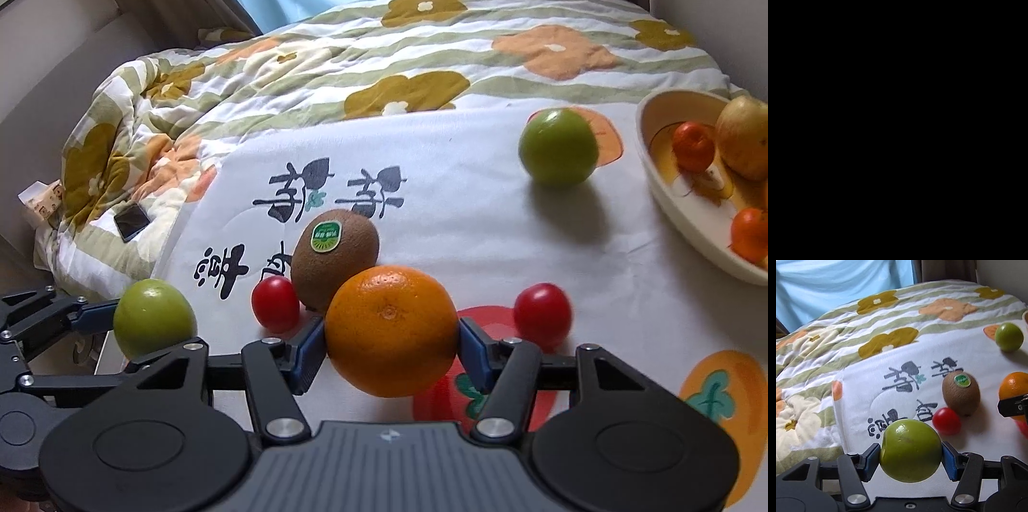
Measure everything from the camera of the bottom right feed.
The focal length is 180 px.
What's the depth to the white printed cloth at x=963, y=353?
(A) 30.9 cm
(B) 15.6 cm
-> (A) 30.9 cm
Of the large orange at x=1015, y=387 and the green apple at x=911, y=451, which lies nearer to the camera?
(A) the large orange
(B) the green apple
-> (B) the green apple
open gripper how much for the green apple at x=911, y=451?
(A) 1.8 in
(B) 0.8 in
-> (A) 1.8 in
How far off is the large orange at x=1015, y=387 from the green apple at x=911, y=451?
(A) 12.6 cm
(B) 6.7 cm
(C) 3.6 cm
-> (A) 12.6 cm
